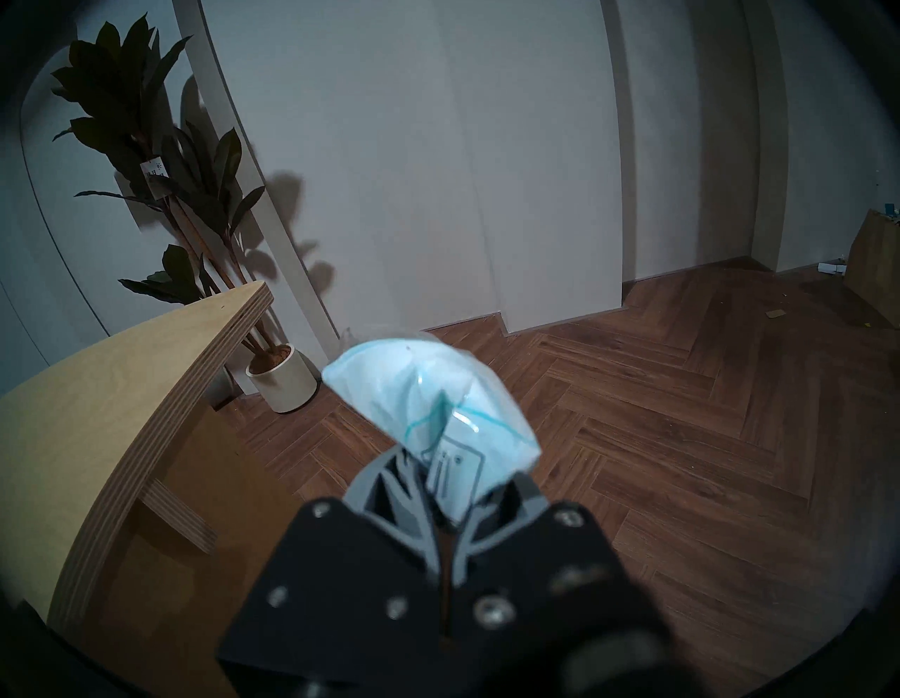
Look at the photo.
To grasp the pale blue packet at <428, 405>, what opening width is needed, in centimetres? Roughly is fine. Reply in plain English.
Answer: The width across the pale blue packet at <428, 405> works out to 4 cm.
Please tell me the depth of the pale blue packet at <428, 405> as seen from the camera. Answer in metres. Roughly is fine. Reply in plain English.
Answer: From where the picture was taken, the pale blue packet at <428, 405> is about 0.10 m away.
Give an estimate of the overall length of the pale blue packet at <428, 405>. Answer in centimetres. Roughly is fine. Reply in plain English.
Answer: The estimated length of the pale blue packet at <428, 405> is 6 cm.
